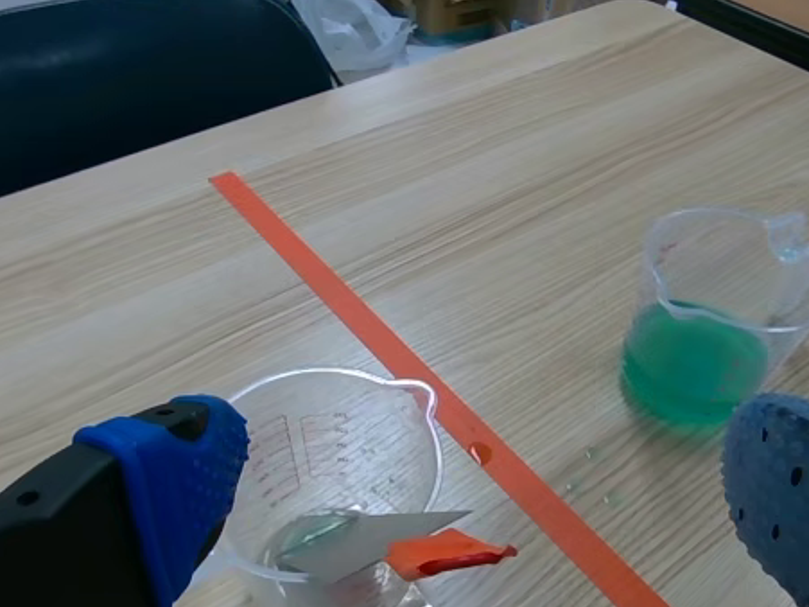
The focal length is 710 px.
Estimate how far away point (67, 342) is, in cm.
40.8
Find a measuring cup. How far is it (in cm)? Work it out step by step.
Pixel: (736, 284)
Endpoints: (722, 420), (741, 212)
Span in pixels = sqrt((741 - 722)^2 + (420 - 212)^2) = 209 px
Actual span ≈ 11.0 cm
Distance = focal length * actual span / span in pixels = 710 * 11.0 / 209 = 37.4 cm
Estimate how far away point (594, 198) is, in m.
0.52
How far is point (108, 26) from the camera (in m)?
0.54
